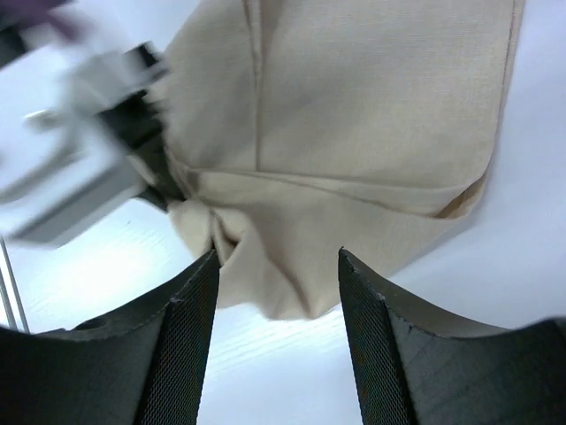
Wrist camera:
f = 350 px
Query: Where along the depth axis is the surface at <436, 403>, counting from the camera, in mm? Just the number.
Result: 61
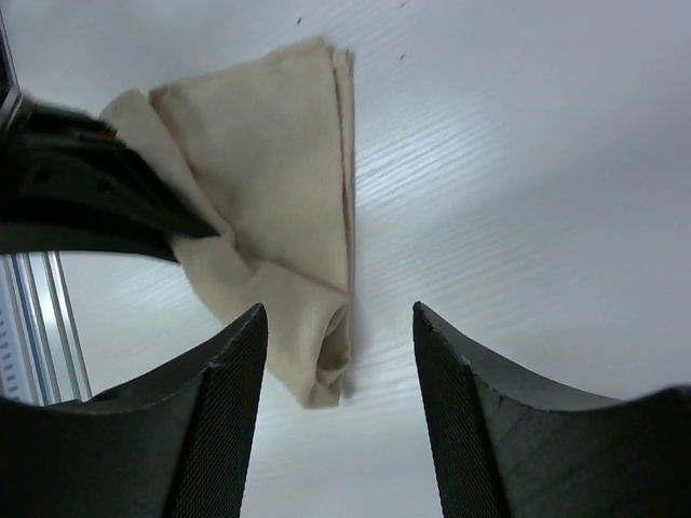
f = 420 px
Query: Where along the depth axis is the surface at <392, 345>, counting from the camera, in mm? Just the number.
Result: 238
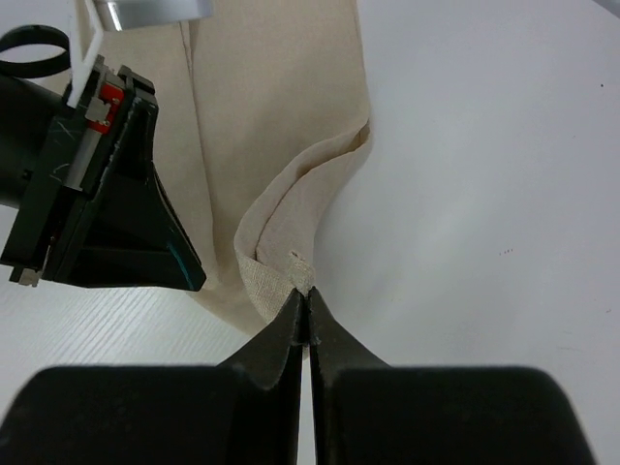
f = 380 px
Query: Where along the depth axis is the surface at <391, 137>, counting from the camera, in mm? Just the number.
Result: 341
